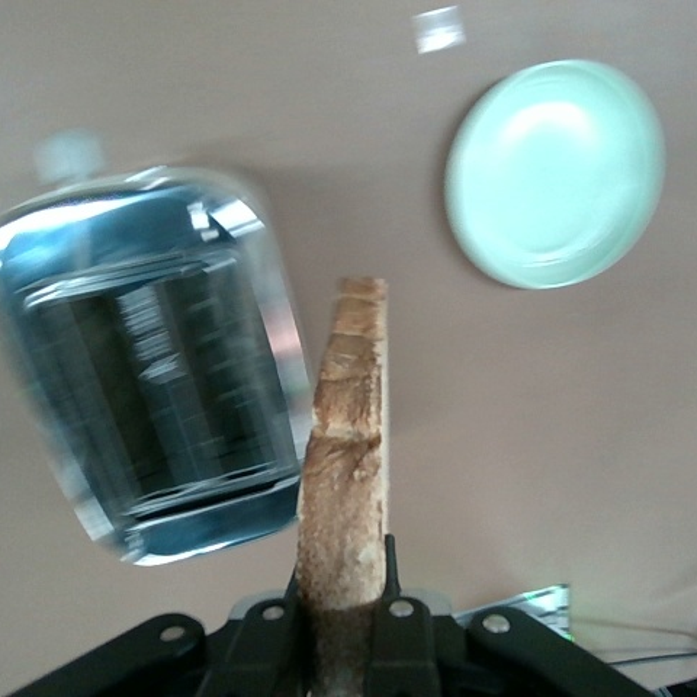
Which is the more faraway one, the toaster or the mint-green plate? Reply in plain English.
the mint-green plate
Figure out the length of the toaster. (in cm) Reply in plain English.
24.5 cm end to end.
Is the breadth of the toaster smaller than 20 cm?
yes
How far apart are the toaster located at (150, 392) and the mint-green plate located at (556, 173) in real space, point to point? (in cm) Reply in plain English.
Straight line: 40.3 cm.
